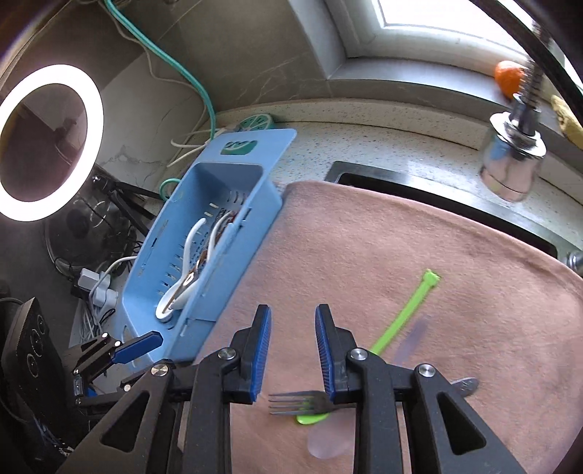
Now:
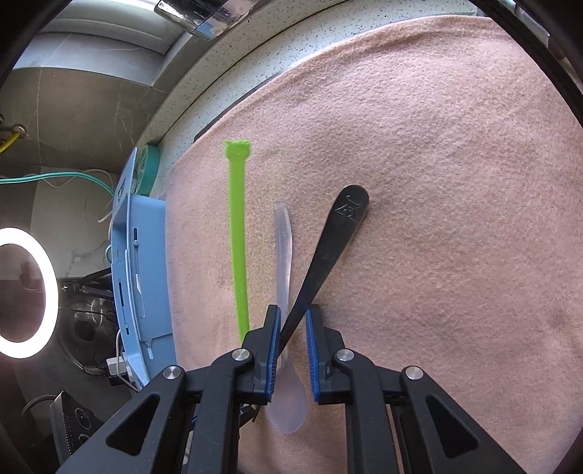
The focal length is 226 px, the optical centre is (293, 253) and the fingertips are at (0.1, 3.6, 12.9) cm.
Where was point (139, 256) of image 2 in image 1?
[236, 238]
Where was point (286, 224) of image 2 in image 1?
[423, 332]
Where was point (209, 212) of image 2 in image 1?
[355, 268]
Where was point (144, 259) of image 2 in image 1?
[238, 244]
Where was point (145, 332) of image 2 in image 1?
[194, 311]
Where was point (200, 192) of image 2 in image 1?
[352, 242]
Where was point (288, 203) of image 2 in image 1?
[430, 319]
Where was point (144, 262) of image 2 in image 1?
[237, 247]
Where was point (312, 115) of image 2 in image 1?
[473, 274]
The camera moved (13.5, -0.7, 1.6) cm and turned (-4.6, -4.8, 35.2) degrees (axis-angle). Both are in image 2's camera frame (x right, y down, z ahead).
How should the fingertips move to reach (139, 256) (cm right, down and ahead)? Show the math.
Match in image 1: (236, 238)
Lens distortion: too large to triangulate
Depth ≈ 21.9 cm
Right of the camera ≈ -17.9 cm
Down from the camera ≈ 0.4 cm
Offset = (right, down, depth) - fingertips = (-17.9, 0.4, 21.9) - (0.1, 3.6, 12.9) = (-18.0, -3.2, 9.0) cm
If I closed now, would that point be between the fingertips? no
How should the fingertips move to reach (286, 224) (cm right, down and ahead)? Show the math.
Match in image 1: (423, 332)
Lens distortion: too large to triangulate
Depth ≈ 13.0 cm
Right of the camera = (x - centre x) · depth / focal length = (286 - 293) · 13.0 / 226 = -0.4 cm
Down from the camera = (y - centre y) · depth / focal length = (224 - 253) · 13.0 / 226 = -1.7 cm
Offset = (right, down, depth) - fingertips = (-0.4, -1.7, 13.0) - (0.1, 3.6, 12.9) = (-0.5, -5.3, 0.1) cm
If I closed now, would that point be between the fingertips? no
